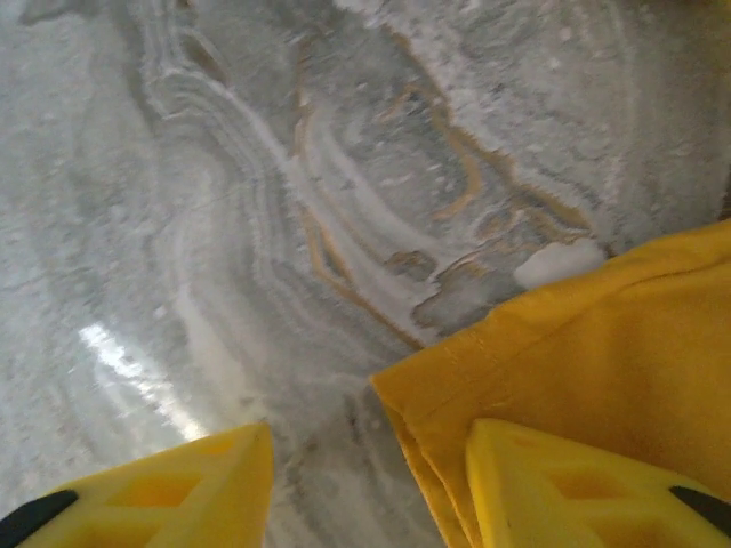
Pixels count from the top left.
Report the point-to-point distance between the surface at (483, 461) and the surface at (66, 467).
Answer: Roughly 3.5 inches
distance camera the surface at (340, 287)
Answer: Roughly 3.7 inches
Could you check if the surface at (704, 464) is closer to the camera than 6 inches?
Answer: Yes
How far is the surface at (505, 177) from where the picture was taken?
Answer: Roughly 3.7 inches
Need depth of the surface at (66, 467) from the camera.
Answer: Roughly 3.8 inches
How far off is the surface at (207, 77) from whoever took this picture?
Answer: Roughly 3.8 inches
